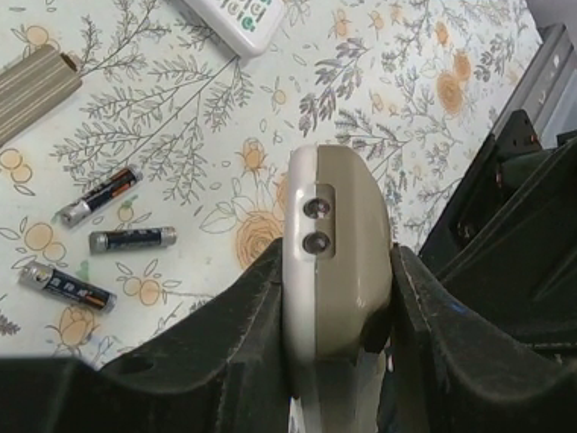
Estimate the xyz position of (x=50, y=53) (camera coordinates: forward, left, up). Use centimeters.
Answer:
(28.6, 11.1, 7.6)

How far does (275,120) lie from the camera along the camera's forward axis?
381 mm

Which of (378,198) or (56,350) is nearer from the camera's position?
(378,198)

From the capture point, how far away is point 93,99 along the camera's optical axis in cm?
30.3

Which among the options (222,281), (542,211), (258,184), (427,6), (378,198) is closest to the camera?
(378,198)

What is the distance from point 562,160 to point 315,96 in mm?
257

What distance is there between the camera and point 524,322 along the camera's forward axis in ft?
0.47

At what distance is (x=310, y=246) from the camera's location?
0.366 feet

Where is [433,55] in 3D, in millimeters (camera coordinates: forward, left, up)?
(512, -129, 143)

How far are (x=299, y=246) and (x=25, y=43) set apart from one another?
229mm

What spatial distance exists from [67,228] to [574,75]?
67.0 cm

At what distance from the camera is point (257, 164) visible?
36.8cm

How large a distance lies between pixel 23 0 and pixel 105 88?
2.10 inches

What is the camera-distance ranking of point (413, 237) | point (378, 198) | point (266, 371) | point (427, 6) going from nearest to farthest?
point (266, 371), point (378, 198), point (413, 237), point (427, 6)

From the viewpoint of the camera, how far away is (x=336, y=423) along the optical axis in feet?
0.43

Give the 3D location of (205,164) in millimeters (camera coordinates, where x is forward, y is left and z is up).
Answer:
(344, 46, 30)

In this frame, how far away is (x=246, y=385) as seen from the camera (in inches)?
2.84

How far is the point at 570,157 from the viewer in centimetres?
16.7

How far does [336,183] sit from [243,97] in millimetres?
259

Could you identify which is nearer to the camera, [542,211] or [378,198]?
[378,198]

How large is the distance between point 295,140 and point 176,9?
0.11 metres

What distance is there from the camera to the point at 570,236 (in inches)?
6.15

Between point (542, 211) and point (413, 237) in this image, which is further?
point (413, 237)
